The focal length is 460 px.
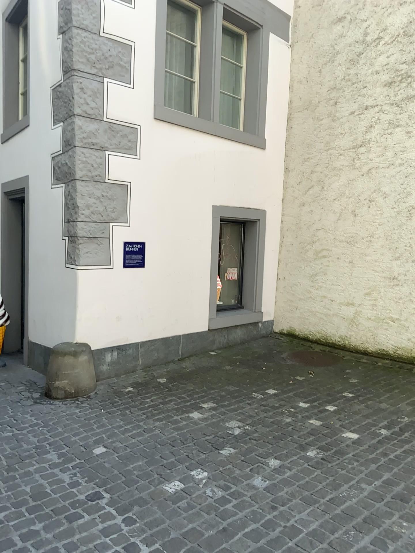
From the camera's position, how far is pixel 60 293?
488cm

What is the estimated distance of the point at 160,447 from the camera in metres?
3.19

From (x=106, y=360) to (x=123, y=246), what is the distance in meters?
1.26

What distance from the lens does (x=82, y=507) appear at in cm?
250

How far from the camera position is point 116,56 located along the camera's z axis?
461 cm

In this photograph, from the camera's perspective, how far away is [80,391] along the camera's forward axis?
14.1ft

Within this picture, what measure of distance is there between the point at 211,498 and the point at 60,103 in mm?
3687

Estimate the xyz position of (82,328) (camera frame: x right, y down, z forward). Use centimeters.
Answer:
(-124, 53, 454)

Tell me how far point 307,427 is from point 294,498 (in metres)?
0.99

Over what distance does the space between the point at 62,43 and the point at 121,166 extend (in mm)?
1217

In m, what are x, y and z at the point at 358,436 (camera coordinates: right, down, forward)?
(1.08, 1.16, 3.31)

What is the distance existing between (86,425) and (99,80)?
10.5ft

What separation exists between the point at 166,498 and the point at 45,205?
3.42 m

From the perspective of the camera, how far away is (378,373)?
493cm

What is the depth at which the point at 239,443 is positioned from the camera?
3229 millimetres

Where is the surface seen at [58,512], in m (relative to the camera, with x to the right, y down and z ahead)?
(-0.80, 1.27, 2.47)

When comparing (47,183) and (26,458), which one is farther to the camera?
(47,183)

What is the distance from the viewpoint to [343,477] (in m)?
2.74

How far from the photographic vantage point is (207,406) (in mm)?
3947
